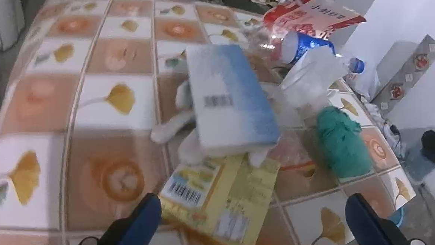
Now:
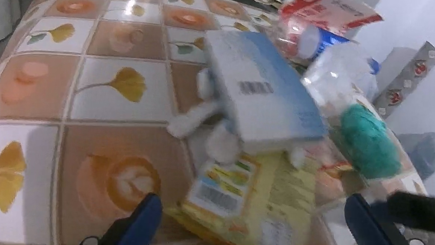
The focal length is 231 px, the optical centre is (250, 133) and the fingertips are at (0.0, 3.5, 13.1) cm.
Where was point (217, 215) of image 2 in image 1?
[183, 206]
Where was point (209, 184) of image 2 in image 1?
[179, 182]
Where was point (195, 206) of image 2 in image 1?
[166, 199]
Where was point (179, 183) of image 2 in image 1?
[158, 181]
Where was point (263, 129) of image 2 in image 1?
[221, 136]
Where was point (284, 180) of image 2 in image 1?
[244, 178]
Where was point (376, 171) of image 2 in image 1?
[344, 170]
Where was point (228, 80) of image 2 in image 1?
[196, 95]
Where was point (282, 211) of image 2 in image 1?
[240, 205]
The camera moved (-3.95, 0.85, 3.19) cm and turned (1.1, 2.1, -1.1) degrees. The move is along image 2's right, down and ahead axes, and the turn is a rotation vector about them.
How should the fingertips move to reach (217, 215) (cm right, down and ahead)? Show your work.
Same point in image 1: (183, 206)
Lens distortion: too large to triangulate
Depth by eye: about 13.3 cm
Right of the camera: about -2.0 cm
Down from the camera: about 4.9 cm
Offset = (right, down, depth) - fingertips = (-2.0, 4.9, 13.3) - (0.0, 3.5, 13.1) = (-2.0, 1.4, 0.2) cm
If I closed now, would that point be between the fingertips? maybe
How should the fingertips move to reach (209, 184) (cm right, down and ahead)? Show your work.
Same point in image 1: (179, 182)
Lens distortion: too large to triangulate
Depth by eye: about 14.5 cm
Right of the camera: about -2.7 cm
Down from the camera: about 3.3 cm
Offset = (right, down, depth) - fingertips = (-2.7, 3.3, 14.5) - (0.0, 3.5, 13.1) = (-2.7, -0.2, 1.4) cm
If I closed now, would that point be between the fingertips? maybe
